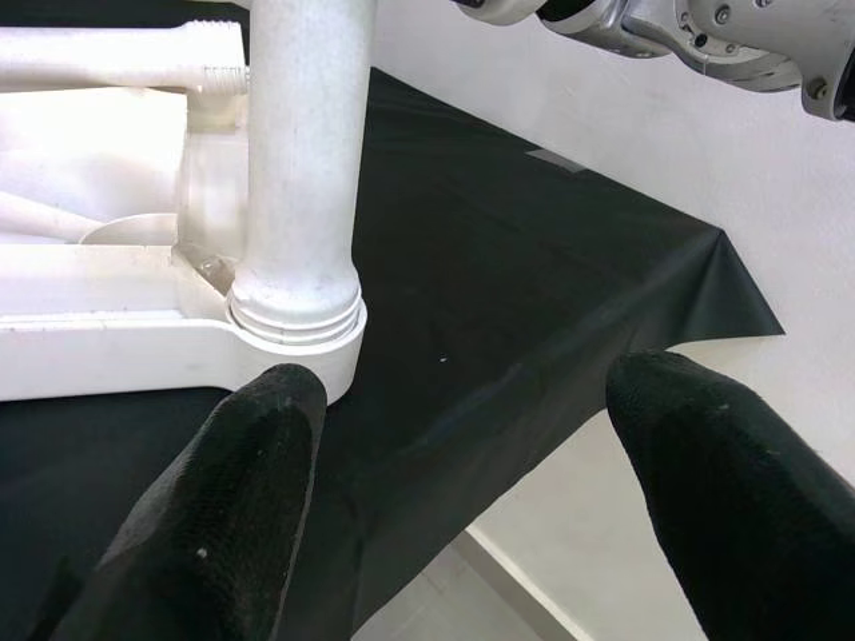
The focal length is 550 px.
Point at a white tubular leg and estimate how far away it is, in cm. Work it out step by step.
Pixel: (295, 290)
Opposite edges: (250, 172), (357, 175)
Size in the image = √((357 - 250)² + (175 - 172)²) = 107 px
Real size ≈ 4.5 cm
Distance = focal length · real size / size in the image = 550 · 4.5 / 107 = 23.1 cm
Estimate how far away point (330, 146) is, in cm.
21.8
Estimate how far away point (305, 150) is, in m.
0.21
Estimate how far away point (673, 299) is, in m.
0.52
